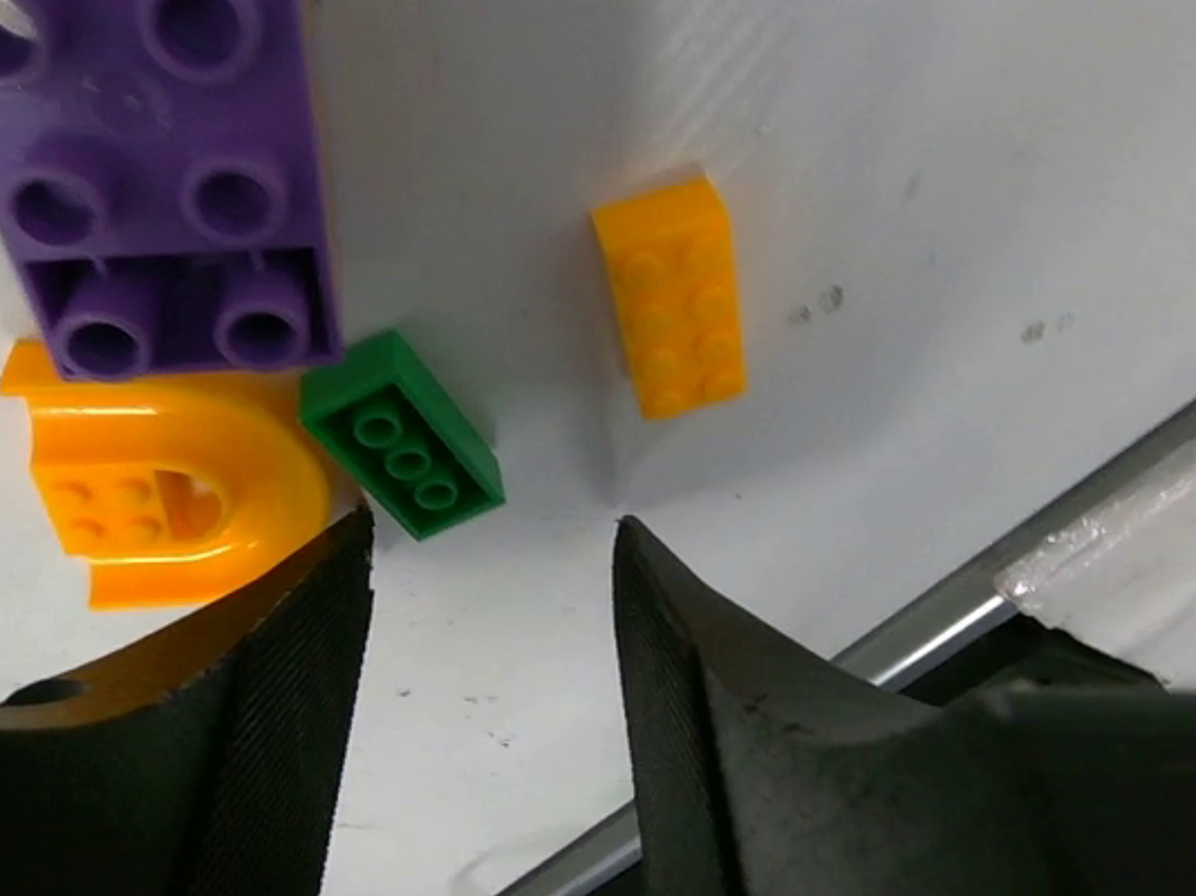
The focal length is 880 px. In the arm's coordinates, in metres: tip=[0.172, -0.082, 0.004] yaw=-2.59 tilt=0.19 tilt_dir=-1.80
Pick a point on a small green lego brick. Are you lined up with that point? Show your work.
Small green lego brick: at (379, 413)
Where the gripper would land: (486, 511)
Error right in the picture ≈ -0.014 m
Error up in the picture ≈ 0.036 m
Picture right, in the arm's axes = (cos(yaw), sin(yaw)) = (cos(-2.59), sin(-2.59)) = (-0.852, -0.524)
Picture up, in the arm's axes = (-sin(yaw), cos(yaw)) = (0.524, -0.852)
Move = error right · picture right + error up · picture up = -0.014 · (-0.852, -0.524) + 0.036 · (0.524, -0.852) = (0.031, -0.023) m
New position = tip + move = (0.172, -0.082) + (0.031, -0.023) = (0.203, -0.105) m
Length of the move = √(0.031² + (-0.023)²) = 0.039 m
Lined up (within 0.02 m)? 0.039 ≥ 0.02, so no
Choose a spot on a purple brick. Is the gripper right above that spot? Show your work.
Purple brick: at (110, 25)
Where the gripper would land: (486, 511)
Error right in the picture ≈ -0.032 m
Error up in the picture ≈ 0.090 m
Picture right, in the arm's axes = (cos(yaw), sin(yaw)) = (cos(-2.59), sin(-2.59)) = (-0.852, -0.524)
Picture up, in the arm's axes = (-sin(yaw), cos(yaw)) = (0.524, -0.852)
Move = error right · picture right + error up · picture up = -0.032 · (-0.852, -0.524) + 0.090 · (0.524, -0.852) = (0.074, -0.060) m
New position = tip + move = (0.172, -0.082) + (0.074, -0.060) = (0.246, -0.142) m
Length of the move = √(0.074² + (-0.060)²) = 0.095 m
Lined up (within 0.02 m)? 0.095 ≥ 0.02, so no
